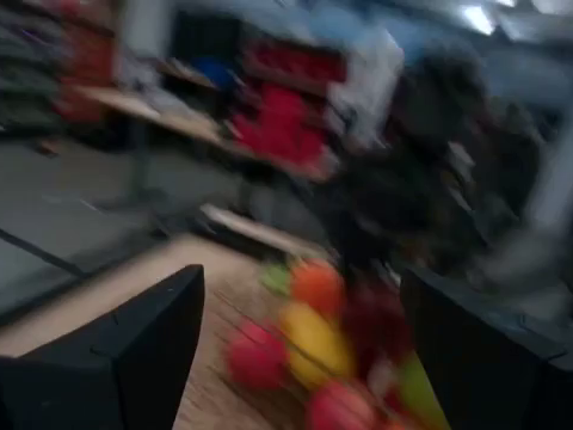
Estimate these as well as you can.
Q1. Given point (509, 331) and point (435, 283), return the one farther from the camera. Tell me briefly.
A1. That's point (435, 283).

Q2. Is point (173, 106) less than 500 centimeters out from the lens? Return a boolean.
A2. true

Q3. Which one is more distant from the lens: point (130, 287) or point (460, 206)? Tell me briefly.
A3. That's point (130, 287).

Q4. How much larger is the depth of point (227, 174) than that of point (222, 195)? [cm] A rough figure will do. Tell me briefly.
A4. Point (227, 174) sits 73 centimeters further back.

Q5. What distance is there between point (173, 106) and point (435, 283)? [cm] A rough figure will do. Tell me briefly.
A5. Around 293 centimeters, point to point.

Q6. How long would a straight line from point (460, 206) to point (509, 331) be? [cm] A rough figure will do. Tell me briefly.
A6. 31 centimeters or so.

